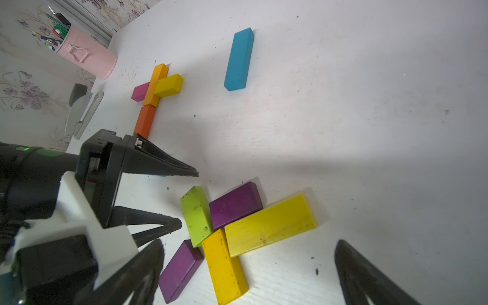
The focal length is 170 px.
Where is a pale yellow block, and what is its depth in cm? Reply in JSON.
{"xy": [283, 220], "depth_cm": 15.7}
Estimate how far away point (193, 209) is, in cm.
21.0
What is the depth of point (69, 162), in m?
0.155
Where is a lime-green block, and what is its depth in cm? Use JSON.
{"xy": [194, 201], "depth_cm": 21.2}
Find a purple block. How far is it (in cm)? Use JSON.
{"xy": [182, 267], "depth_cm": 19.7}
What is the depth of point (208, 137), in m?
0.250
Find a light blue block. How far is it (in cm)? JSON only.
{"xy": [239, 59], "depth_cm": 24.5}
